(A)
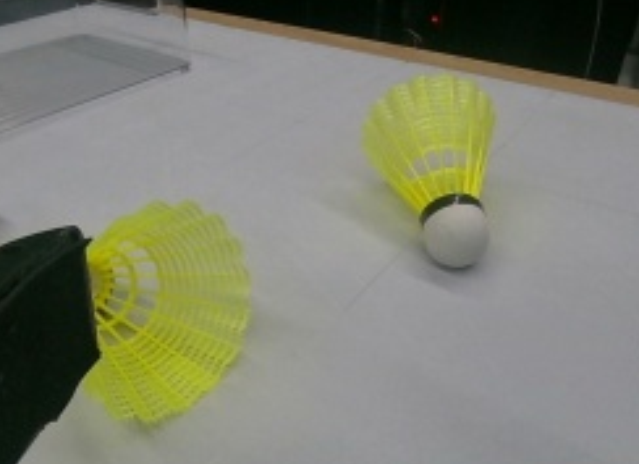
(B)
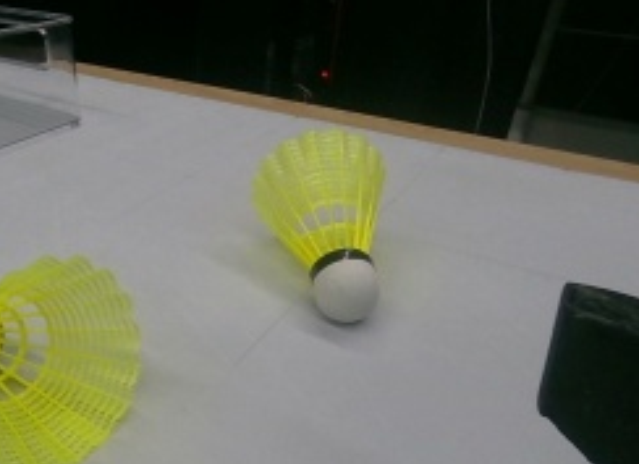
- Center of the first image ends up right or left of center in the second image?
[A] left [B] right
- A
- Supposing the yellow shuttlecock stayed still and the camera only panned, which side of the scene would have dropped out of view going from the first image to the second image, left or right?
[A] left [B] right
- A
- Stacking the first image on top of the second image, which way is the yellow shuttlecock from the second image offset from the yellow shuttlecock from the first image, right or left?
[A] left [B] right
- A
